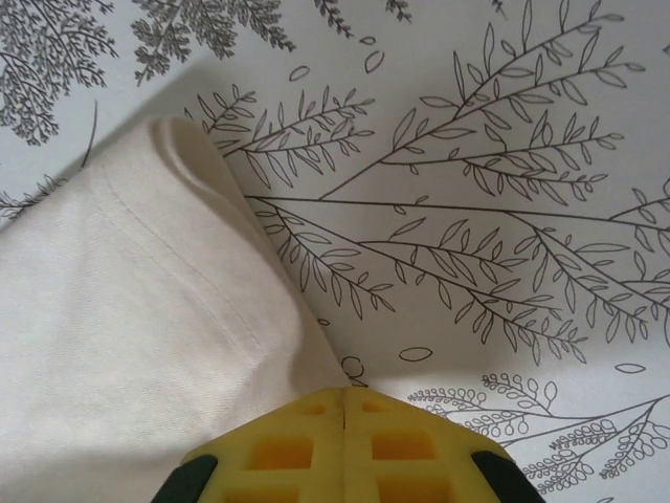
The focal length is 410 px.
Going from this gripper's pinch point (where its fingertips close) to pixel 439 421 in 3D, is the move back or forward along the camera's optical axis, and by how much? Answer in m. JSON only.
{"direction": "back", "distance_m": 0.021}

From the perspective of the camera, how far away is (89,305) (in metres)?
0.111

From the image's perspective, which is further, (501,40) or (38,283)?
(38,283)

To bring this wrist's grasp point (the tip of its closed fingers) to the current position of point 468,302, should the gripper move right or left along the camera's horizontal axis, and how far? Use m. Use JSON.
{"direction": "right", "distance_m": 0.029}

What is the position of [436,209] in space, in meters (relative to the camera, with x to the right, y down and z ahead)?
(0.022, -0.009, 0.091)

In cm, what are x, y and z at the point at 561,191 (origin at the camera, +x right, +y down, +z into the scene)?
(4.7, -1.3, 8.5)

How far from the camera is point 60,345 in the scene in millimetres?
115

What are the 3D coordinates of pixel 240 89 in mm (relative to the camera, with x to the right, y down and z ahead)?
(-23, -37, 94)

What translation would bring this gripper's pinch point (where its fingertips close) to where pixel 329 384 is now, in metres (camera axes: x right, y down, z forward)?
(-0.003, -0.002, 0.009)

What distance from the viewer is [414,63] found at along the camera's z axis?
86 mm

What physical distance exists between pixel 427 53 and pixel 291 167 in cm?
3.8

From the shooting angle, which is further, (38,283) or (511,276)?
(38,283)

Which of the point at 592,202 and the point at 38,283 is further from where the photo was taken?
the point at 38,283

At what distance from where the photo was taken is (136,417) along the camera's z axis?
0.385 ft

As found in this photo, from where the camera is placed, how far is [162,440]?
11.8 centimetres

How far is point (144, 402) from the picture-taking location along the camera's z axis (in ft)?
0.378

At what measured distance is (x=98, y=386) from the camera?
0.117 metres

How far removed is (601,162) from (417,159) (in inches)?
1.46

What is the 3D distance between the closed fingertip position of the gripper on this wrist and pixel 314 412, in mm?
15

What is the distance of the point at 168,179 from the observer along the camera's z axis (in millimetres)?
99

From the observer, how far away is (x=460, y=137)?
8.7 centimetres

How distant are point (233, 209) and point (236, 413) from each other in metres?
0.055

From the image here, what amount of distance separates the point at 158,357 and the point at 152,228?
0.117ft

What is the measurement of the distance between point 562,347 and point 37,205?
138 millimetres

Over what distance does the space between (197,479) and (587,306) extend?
0.084 meters
